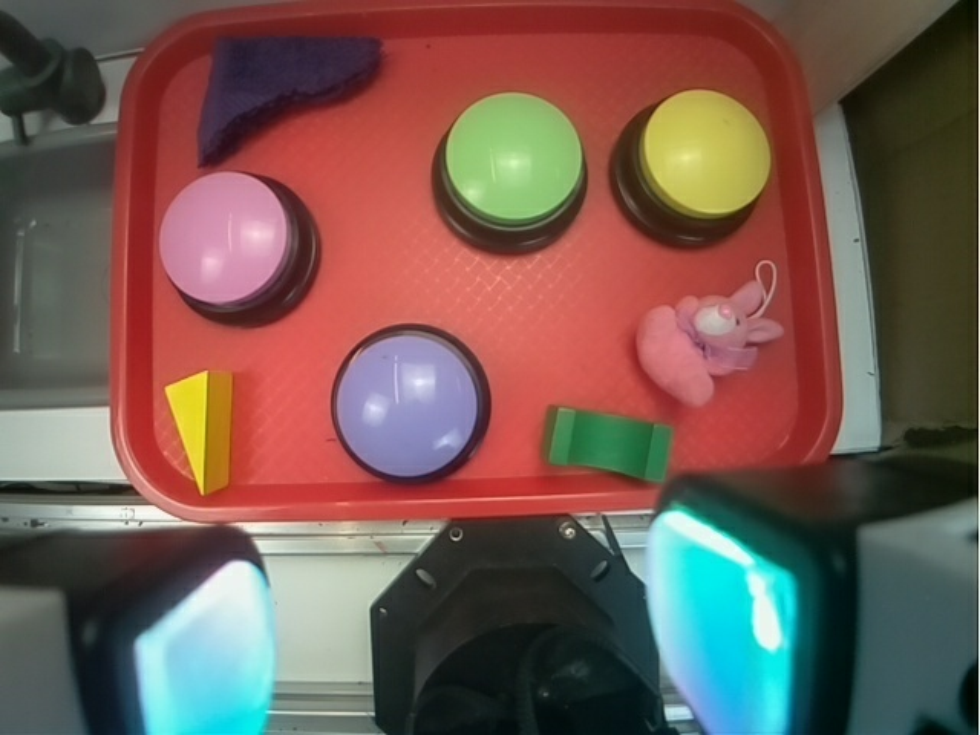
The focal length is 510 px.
Grasp planning: width of the green block? In cm, please. Use a full sentence.

The physical width of the green block comes out to 3.0 cm.

Find the distance between the pink button at (239, 247) and the pink plush toy at (694, 349). In cm, please. Use a full sentence.

The 3D distance between the pink button and the pink plush toy comes to 24.5 cm.

What is the maximum extent of the green block? In cm, please. Tell me briefly.

Lengthwise, the green block comes in at around 6.4 cm.

In this picture, how far from the camera is the red tray? In cm, please. Use a full sentence.

The distance from the camera to the red tray is 27.0 cm.

